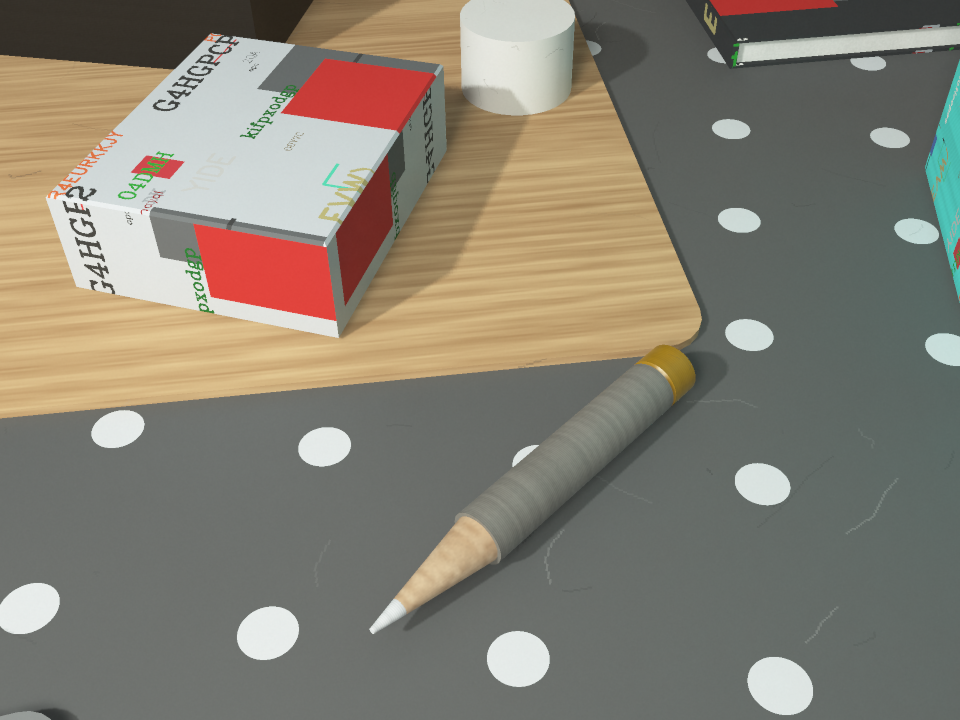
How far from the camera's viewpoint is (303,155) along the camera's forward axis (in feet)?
0.862

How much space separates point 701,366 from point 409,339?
0.227ft

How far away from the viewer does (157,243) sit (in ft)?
0.826

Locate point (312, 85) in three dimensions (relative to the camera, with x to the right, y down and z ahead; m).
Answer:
(-0.045, -0.073, 0.287)

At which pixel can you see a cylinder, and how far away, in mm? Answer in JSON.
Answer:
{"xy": [516, 54], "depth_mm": 316}

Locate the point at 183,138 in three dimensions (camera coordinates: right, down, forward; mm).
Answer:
(-74, -55, 269)

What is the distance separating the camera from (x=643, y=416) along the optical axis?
8.99 inches

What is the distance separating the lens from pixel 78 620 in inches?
8.01

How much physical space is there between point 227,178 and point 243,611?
0.105 meters

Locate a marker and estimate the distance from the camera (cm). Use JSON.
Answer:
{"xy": [547, 477], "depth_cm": 21.3}

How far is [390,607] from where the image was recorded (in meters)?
0.196

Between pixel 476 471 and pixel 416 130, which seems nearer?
pixel 476 471

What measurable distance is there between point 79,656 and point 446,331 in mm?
108

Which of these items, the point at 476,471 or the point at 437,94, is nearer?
the point at 476,471

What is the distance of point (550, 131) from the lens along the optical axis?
1.061ft

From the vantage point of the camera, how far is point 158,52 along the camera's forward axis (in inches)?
13.78

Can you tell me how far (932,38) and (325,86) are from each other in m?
0.209

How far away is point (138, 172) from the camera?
25.8 centimetres
